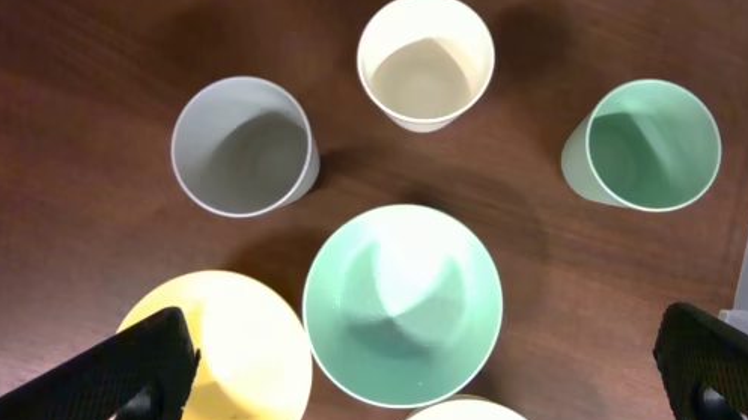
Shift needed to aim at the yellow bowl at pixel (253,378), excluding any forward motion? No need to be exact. Left 12cm, down 20cm
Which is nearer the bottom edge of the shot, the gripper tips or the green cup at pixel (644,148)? The gripper tips
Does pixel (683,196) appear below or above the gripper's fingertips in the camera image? Above
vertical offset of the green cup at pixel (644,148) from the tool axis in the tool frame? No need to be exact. Down 7cm
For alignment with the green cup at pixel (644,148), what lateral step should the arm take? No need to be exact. Right 15cm
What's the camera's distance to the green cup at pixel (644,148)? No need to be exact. 34cm
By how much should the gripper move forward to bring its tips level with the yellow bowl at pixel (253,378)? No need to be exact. 16cm
